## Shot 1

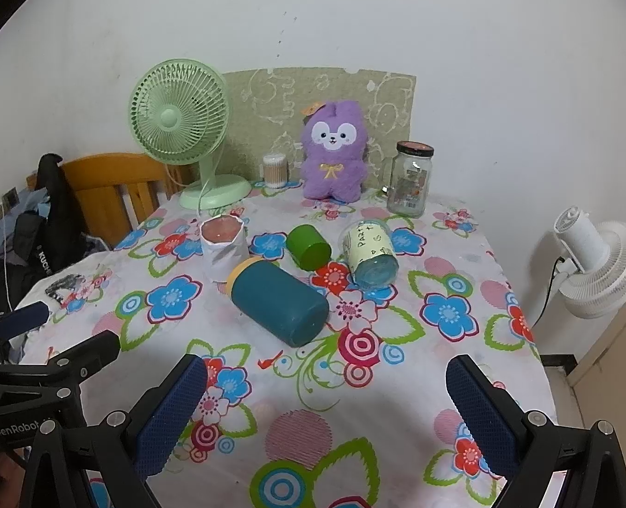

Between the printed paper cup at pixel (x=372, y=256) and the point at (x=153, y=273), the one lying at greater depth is the point at (x=153, y=273).
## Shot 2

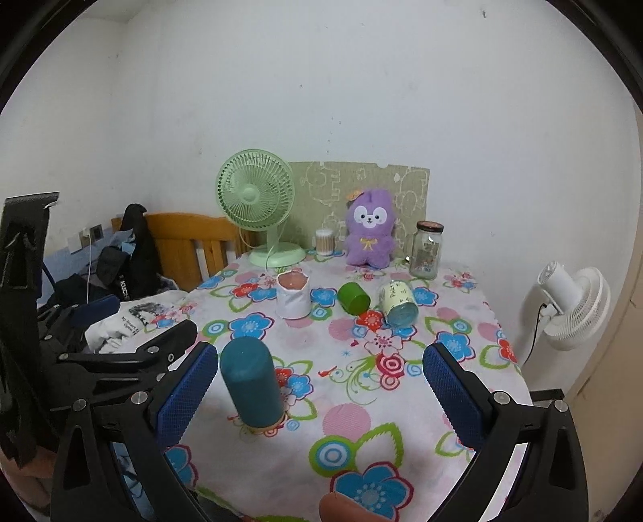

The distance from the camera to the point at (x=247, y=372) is 20.6 cm.
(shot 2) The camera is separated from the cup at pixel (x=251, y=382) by 20.8 cm.
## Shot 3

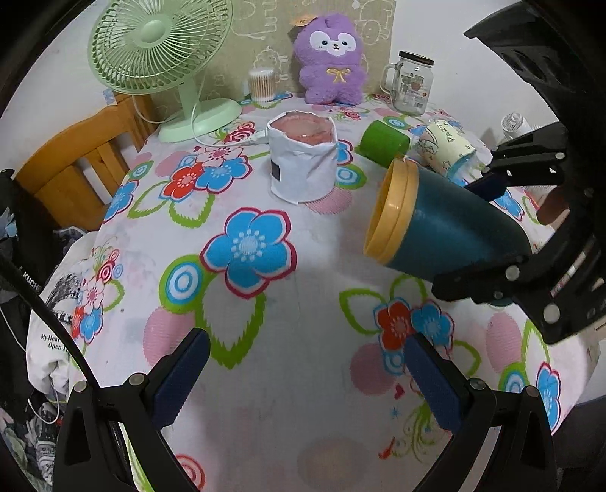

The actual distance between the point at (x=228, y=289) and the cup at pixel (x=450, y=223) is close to 16.2 cm.
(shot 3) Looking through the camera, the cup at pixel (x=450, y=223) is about 9.6 cm away.
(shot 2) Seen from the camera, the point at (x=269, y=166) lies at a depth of 54.3 cm.
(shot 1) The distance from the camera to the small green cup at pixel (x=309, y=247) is 37.6 cm.
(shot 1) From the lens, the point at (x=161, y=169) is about 68.2 cm away.
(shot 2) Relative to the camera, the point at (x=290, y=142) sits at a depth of 69.1 cm.
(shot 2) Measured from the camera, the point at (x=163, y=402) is 6.3 cm away.
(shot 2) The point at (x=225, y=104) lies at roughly 67.2 cm from the camera.
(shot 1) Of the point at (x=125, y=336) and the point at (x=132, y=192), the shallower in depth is the point at (x=125, y=336).
